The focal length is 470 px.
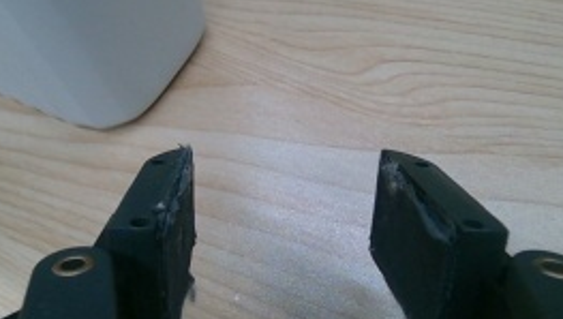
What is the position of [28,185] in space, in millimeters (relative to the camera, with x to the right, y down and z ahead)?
(-87, 9, 155)

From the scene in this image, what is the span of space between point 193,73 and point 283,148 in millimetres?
49

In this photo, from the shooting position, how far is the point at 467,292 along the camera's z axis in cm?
7.5

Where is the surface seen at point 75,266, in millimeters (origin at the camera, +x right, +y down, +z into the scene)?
(-31, 16, 68)

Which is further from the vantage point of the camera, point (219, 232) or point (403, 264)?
point (219, 232)

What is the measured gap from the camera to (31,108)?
0.568ft

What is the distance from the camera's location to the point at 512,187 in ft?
0.459

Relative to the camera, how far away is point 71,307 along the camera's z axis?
0.190 feet

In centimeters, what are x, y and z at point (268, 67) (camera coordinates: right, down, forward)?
(-0.5, -3.4, 17.3)

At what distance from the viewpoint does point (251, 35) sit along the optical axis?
183 millimetres

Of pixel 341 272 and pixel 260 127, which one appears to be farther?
pixel 260 127

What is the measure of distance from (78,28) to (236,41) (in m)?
0.070

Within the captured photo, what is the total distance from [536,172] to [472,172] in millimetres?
18

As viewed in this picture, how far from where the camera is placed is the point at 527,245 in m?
0.131

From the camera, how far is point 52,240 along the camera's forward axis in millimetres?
142

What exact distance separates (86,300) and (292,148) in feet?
0.331

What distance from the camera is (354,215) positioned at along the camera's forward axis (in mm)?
139

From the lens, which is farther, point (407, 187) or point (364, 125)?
point (364, 125)

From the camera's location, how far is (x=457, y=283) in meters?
0.075

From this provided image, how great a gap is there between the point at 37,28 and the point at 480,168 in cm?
13.2

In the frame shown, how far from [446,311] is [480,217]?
0.016 m

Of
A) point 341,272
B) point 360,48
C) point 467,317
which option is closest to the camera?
point 467,317

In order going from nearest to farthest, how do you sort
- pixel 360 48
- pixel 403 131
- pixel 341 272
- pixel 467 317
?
pixel 467 317
pixel 341 272
pixel 403 131
pixel 360 48
